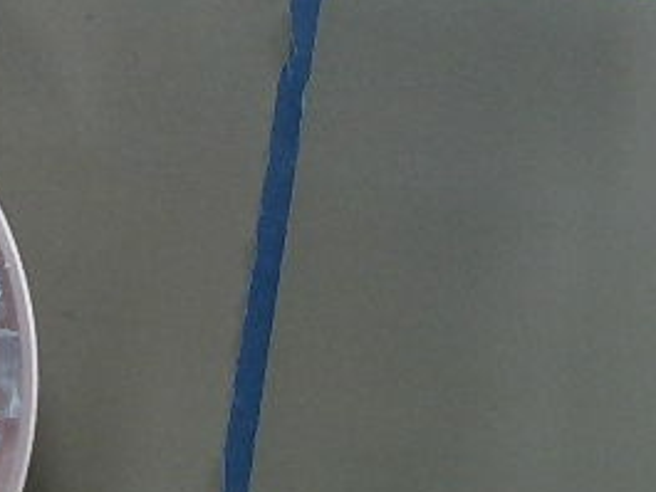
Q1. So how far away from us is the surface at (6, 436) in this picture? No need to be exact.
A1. I'd say 31 cm.

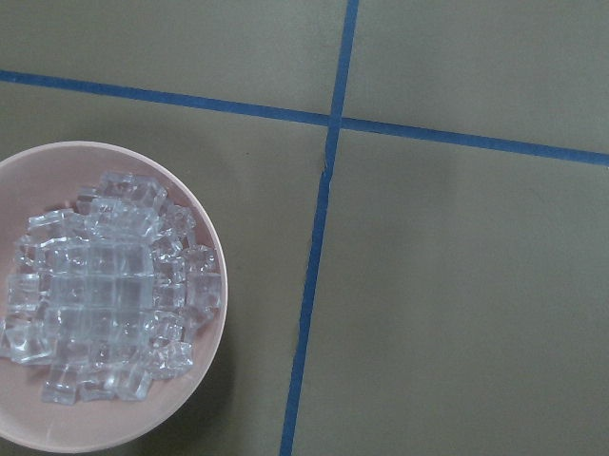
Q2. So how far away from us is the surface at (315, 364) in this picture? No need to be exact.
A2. I'd say 38 cm.

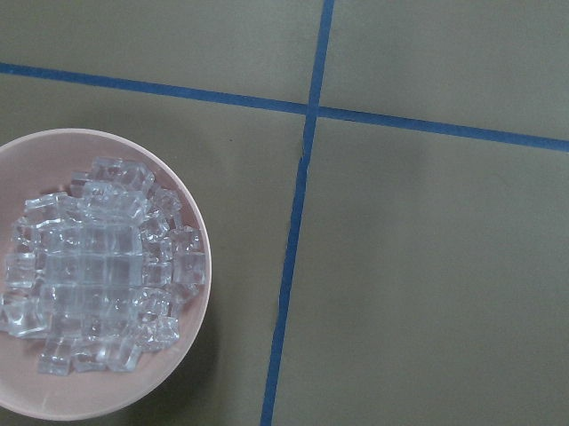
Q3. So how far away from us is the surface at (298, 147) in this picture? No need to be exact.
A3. I'd say 39 cm.

